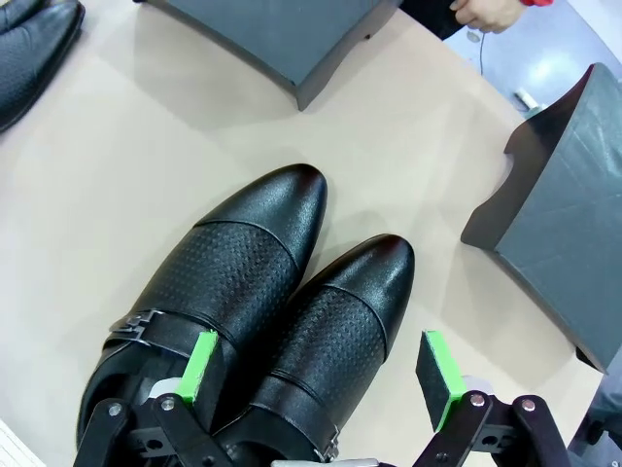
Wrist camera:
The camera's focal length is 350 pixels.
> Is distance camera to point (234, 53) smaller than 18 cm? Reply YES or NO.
NO.
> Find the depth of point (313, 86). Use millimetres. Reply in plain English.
Seen from the camera, point (313, 86) lies at a depth of 260 mm.
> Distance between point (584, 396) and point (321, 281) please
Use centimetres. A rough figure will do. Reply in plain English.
A string stretched from point (584, 396) to point (321, 281) would measure 37 cm.
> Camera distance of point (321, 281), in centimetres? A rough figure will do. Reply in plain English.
The estimated depth of point (321, 281) from the camera is 23 cm.
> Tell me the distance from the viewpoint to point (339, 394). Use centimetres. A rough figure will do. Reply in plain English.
In this image, the depth of point (339, 394) is roughly 19 cm.
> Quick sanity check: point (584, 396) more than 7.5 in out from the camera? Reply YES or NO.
YES.
